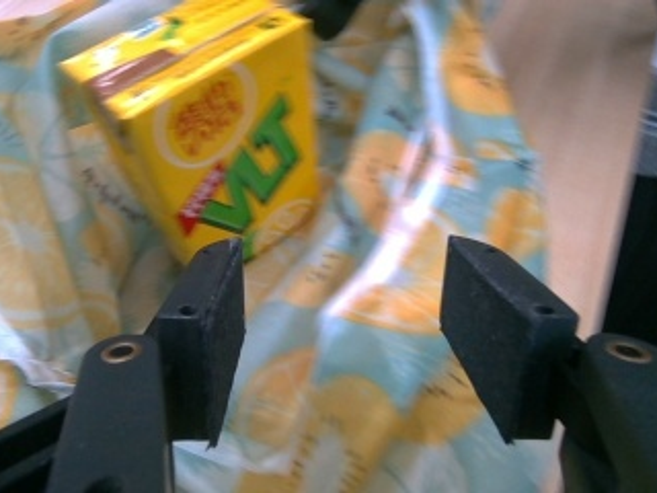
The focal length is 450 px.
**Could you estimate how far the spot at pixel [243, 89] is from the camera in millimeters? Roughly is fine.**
135 mm

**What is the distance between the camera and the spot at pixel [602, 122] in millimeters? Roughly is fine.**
262 mm

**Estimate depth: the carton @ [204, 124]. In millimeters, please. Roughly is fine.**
132 mm

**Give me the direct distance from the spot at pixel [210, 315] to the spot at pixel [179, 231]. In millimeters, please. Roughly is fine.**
88 mm

